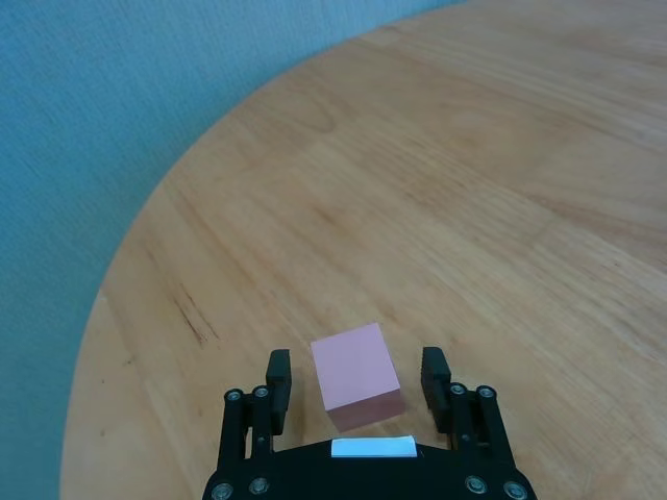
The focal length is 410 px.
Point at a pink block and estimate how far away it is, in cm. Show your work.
Position in the image: (357, 377)
Edge pixels: (343, 333), (369, 422)
Apparent size = sqrt((369 - 343)^2 + (422 - 333)^2) = 93 px
Actual size ≈ 3.9 cm
Depth = focal length * actual size / apparent size = 410 * 3.9 / 93 = 17.2 cm
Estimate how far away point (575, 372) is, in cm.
17.3
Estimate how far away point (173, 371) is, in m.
0.211
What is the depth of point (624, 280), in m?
0.194
